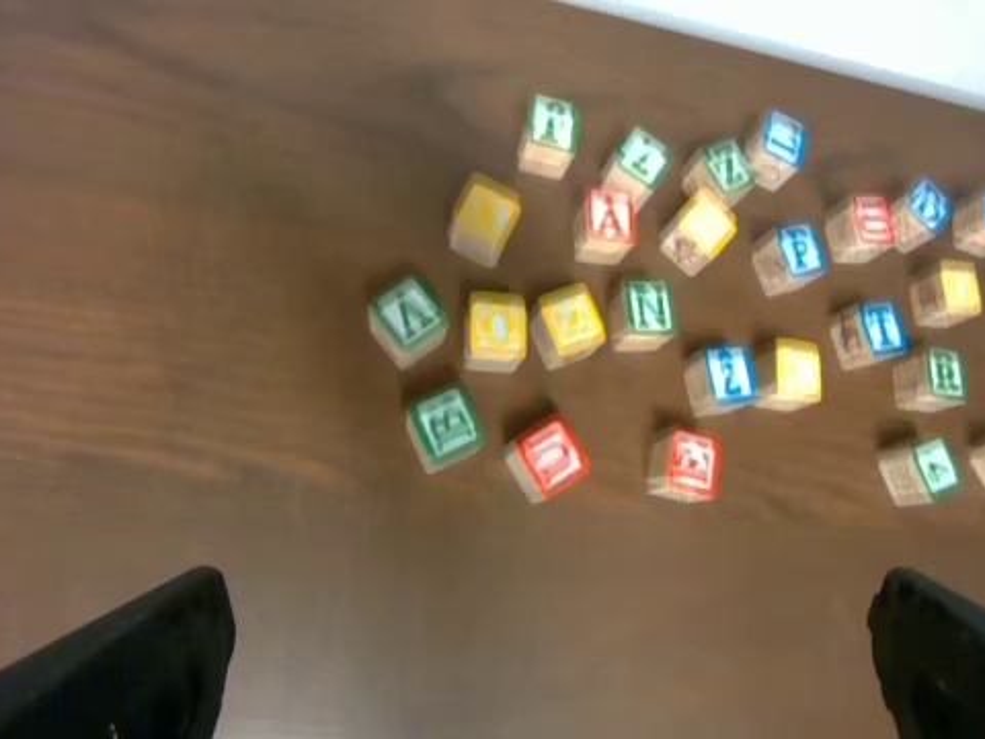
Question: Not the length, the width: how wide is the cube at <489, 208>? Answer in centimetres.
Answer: 3.3

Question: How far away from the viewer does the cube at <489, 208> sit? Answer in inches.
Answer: 14.8

